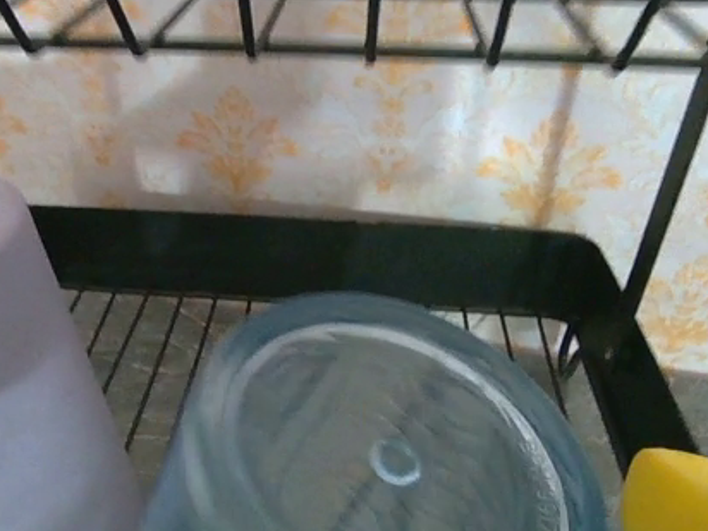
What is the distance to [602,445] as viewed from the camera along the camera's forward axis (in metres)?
0.302

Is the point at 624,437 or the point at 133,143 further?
the point at 133,143

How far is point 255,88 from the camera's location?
0.296 metres

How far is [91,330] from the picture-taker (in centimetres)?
31.7

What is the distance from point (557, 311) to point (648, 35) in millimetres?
130

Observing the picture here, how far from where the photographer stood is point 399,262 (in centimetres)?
32.1

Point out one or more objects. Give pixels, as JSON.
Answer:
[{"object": "translucent light blue plastic tumbler", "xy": [384, 494]}]

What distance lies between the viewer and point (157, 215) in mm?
317

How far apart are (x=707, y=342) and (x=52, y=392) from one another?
0.294 meters

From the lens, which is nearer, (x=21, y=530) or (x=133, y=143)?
(x=21, y=530)

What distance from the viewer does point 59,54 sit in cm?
30.0

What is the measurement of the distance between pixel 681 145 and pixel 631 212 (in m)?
0.082

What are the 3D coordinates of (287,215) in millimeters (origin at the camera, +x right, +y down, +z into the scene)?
(-33, -25, 332)

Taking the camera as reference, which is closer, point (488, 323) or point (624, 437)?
point (624, 437)

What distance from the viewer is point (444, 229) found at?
1.026 feet

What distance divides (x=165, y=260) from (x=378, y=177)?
4.38 inches

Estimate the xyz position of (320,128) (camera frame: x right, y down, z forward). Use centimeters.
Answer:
(-1.6, -6.3, 30.3)

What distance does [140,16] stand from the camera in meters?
0.284
